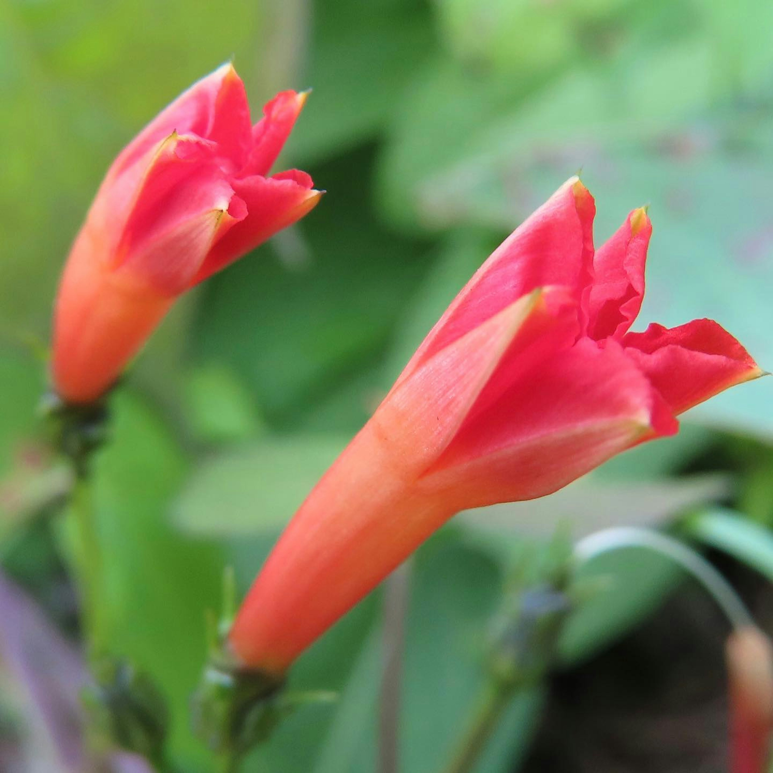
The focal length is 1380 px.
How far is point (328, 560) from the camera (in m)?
0.092
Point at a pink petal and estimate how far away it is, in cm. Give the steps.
Position in the image: (552, 427)
Edges: (431, 485), (647, 380)
Size in pixels = √((647 − 431)² + (485 − 380)²) = 240 px
Real size ≈ 1.4 cm
Distance = focal length × real size / size in pixels = 1380 × 1.4 / 240 = 8.0 cm
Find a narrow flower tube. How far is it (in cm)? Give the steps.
Position in the image: (492, 417)
Edges: (229, 642), (650, 232)
Size in pixels = √((650 − 229)² + (642 − 232)²) = 588 px
Real size ≈ 3.6 cm
Distance = focal length × real size / size in pixels = 1380 × 3.6 / 588 = 8.4 cm
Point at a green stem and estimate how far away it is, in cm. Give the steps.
Position in the image: (89, 565)
Edges: (80, 474), (96, 655)
Size in pixels = √((96 − 80)² + (655 − 474)²) = 182 px
Real size ≈ 1.6 cm
Distance = focal length × real size / size in pixels = 1380 × 1.6 / 182 = 12.1 cm
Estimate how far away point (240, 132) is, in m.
0.094
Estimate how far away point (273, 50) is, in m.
0.170
